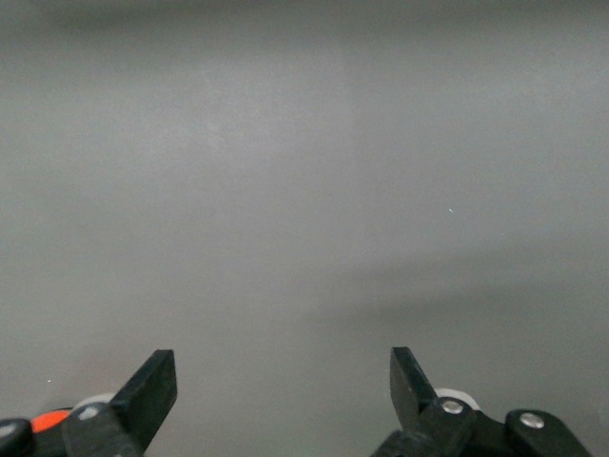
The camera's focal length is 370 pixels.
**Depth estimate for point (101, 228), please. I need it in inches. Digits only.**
22.7

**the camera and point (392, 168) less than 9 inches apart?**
no

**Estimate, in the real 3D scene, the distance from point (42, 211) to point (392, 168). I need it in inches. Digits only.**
21.6

